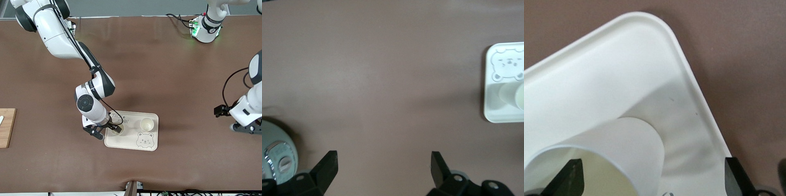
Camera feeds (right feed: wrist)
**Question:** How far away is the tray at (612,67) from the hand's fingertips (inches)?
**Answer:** About 3.3 in

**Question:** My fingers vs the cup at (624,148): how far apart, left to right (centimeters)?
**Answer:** 1.7 cm left

